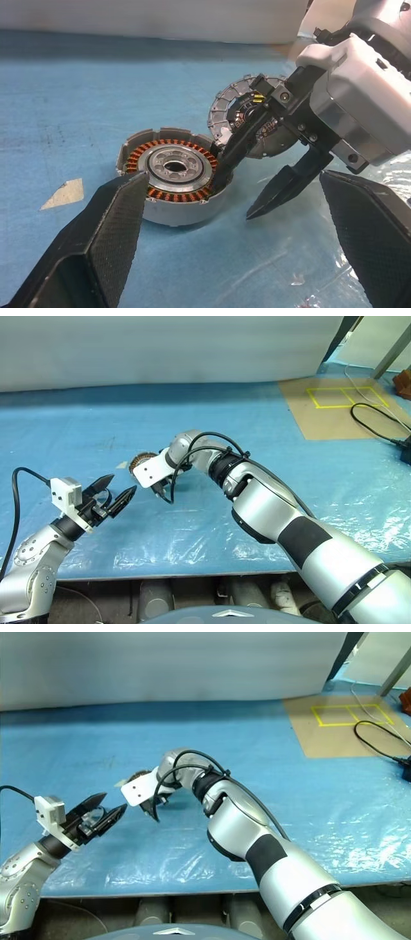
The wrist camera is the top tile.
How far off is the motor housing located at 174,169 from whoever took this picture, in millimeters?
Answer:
Its depth is about 213 millimeters.
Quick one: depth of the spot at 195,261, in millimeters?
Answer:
Estimated at 180 millimeters.
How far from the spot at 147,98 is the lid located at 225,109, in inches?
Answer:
Straight line: 7.1 inches.
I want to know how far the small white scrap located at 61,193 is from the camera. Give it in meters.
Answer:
That's 0.208 meters.
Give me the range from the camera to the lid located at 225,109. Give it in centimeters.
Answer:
22.3 centimeters.
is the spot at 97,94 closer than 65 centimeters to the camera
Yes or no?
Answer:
Yes
